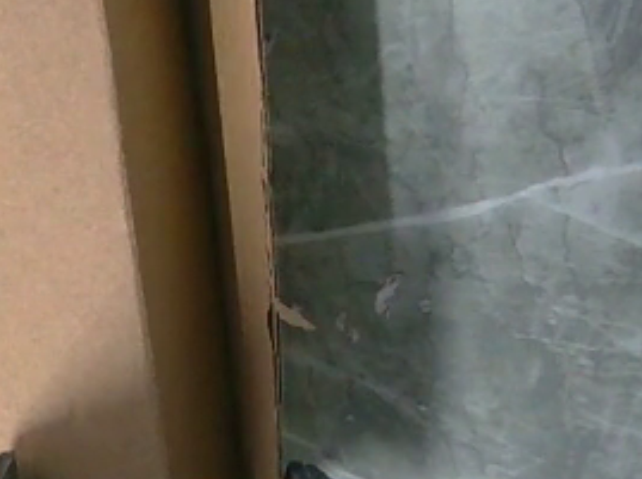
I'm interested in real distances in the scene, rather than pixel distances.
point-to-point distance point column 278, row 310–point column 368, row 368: 1.8 centimetres
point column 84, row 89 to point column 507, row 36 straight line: 6.3 centimetres
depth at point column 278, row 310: 16.3 centimetres
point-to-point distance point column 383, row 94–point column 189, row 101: 3.1 centimetres
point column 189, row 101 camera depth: 14.7 centimetres
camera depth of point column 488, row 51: 15.0 centimetres
